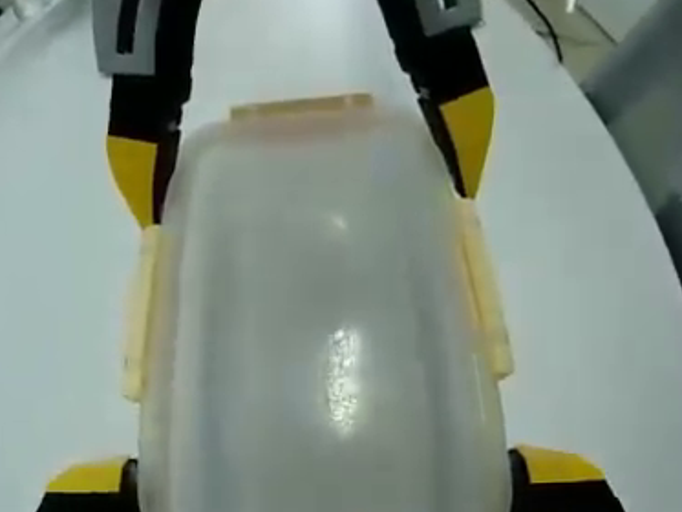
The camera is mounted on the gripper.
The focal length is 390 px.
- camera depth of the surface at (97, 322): 7.4 inches
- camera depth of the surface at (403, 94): 10.7 inches
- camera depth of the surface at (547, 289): 7.6 inches
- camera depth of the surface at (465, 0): 4.1 inches
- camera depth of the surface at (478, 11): 4.2 inches
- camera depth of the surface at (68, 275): 8.0 inches
